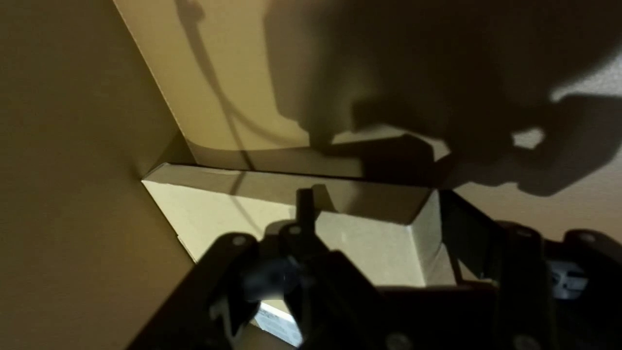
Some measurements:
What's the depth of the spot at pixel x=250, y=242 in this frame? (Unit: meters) 0.115 meters.
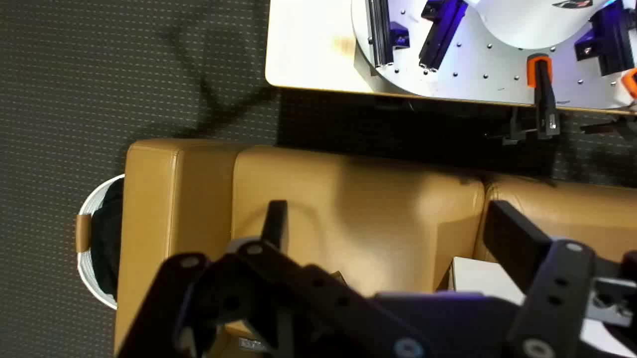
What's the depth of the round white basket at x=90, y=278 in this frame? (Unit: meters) 1.083 meters.
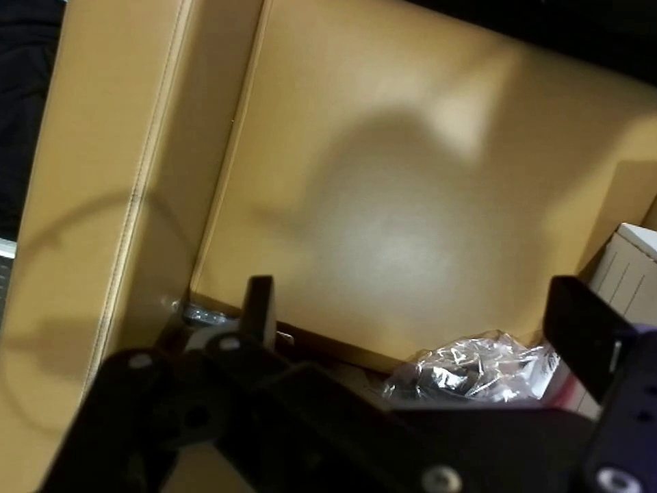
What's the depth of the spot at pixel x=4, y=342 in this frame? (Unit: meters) 0.462 meters.
